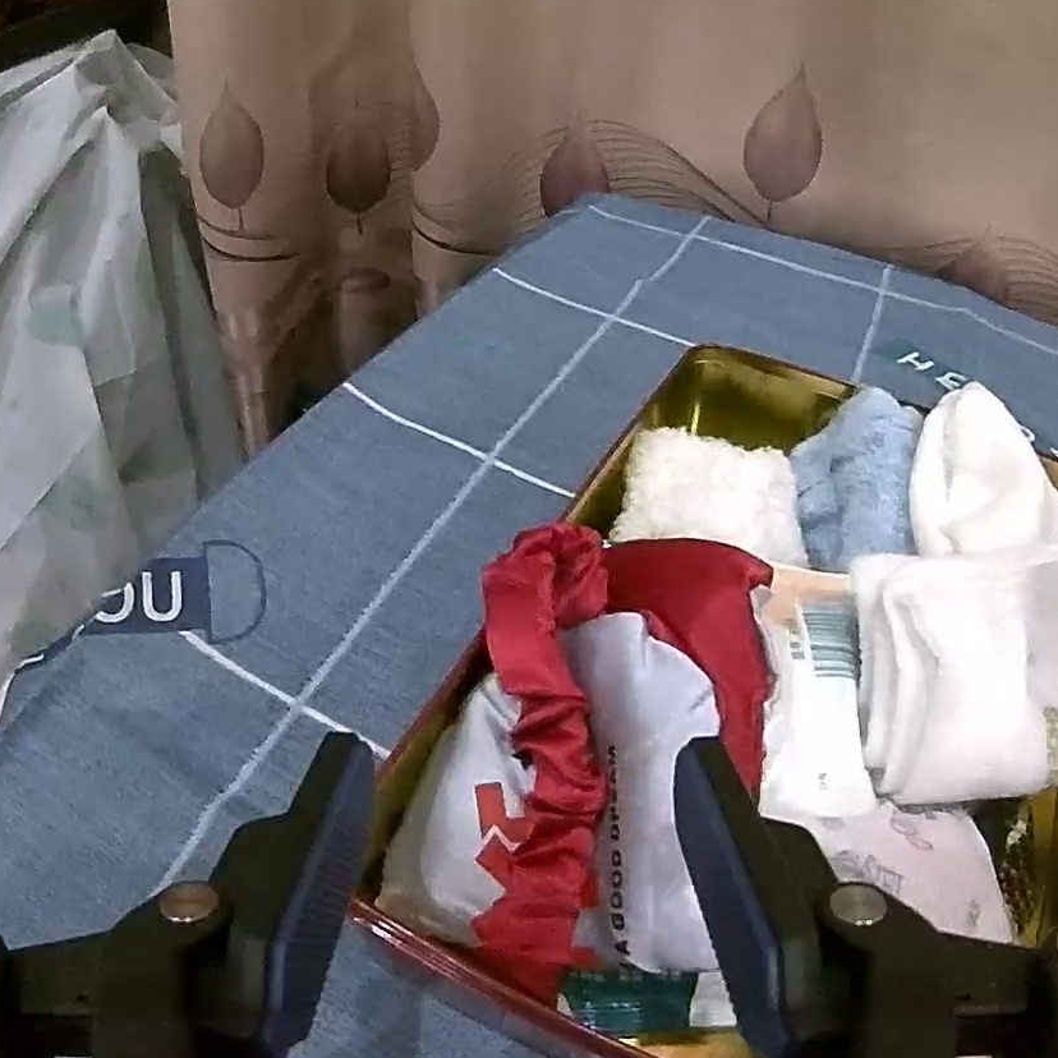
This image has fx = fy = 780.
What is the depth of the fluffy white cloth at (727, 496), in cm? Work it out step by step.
Real span ~ 5.6 cm
Opposite edges: (624, 482), (797, 506)
Apparent span = sqrt((797 - 624)**2 + (506 - 482)**2) = 175 px
Depth = focal length * real span / apparent span = 780 * 5.6 / 175 = 25.0 cm
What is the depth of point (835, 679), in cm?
18.1
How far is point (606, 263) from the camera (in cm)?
42.3
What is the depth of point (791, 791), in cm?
16.4
